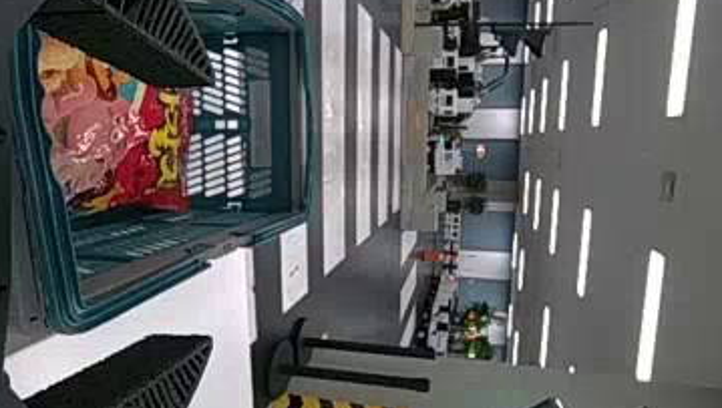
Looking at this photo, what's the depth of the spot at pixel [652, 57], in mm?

Around 4049 mm.

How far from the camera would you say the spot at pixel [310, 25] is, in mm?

Estimated at 2851 mm.

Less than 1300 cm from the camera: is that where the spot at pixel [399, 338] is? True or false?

True.

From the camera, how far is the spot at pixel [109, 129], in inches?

About 12.5 in from the camera.

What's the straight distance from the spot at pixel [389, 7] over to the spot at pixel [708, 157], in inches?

Close to 144.1 in.

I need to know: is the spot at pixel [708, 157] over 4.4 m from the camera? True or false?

False.

